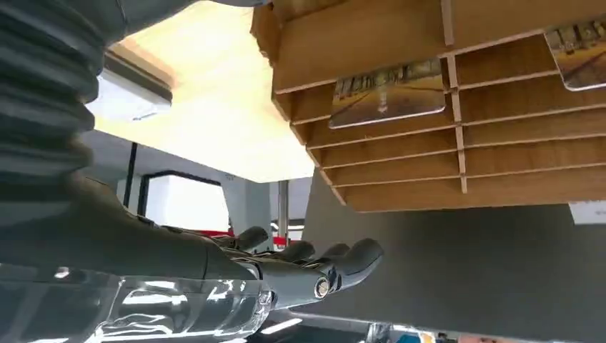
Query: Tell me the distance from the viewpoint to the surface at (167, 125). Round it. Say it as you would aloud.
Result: Forty-four centimetres
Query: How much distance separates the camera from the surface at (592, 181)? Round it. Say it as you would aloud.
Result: Twenty centimetres
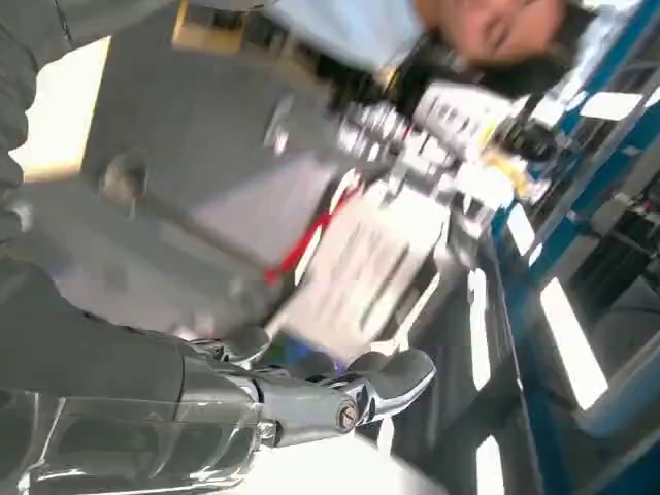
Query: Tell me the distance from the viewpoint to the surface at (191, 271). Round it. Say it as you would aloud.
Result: One hundred forty-one centimetres
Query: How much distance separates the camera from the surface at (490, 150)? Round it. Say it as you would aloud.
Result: One hundred ninety centimetres
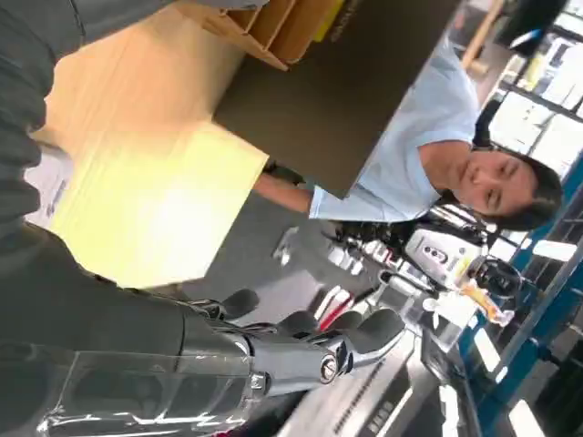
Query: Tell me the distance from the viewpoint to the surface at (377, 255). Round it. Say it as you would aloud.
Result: Two hundred thirty-one centimetres
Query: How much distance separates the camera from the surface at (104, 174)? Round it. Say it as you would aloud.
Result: Forty-four centimetres
